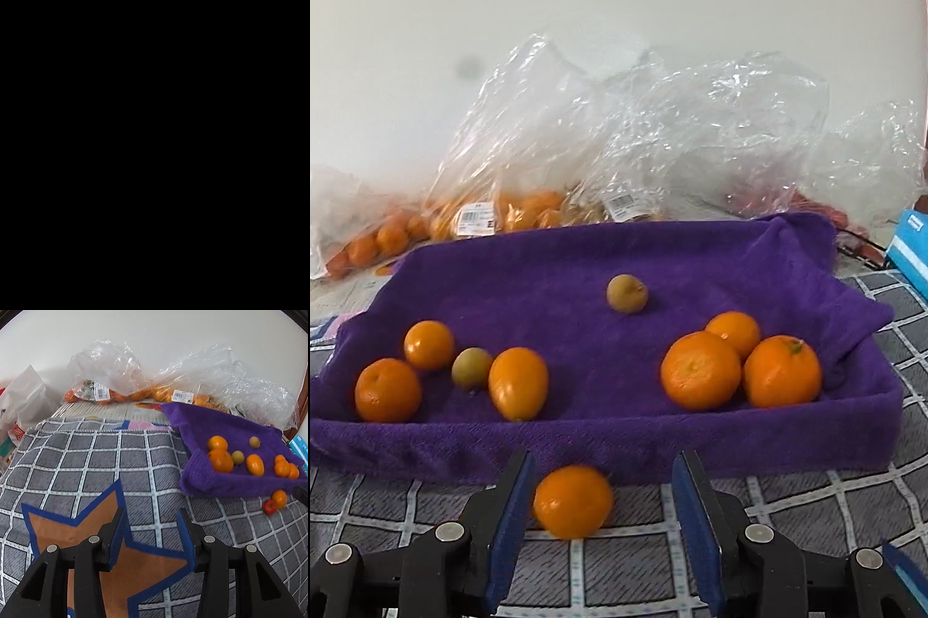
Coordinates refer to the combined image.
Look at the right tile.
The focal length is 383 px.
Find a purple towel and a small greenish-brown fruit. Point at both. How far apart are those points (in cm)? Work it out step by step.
Purple towel: at (598, 437), depth ≈ 15.5 cm
Small greenish-brown fruit: at (472, 368), depth ≈ 21.0 cm
Offset across the image ≈ 7.8 cm
Depth offset = 21.0 - 15.5 = 5.5 cm
Straight-line distance = sqrt(offset across the image^2 + depth offset^2) = sqrt(7.8^2 + 5.5^2) = 9.5 cm
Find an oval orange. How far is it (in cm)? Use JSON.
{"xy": [518, 382], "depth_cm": 18.8}
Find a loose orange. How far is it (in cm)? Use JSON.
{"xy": [574, 501], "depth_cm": 14.6}
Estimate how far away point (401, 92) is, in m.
0.346
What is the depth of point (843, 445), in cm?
15.5
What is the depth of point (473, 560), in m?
0.070
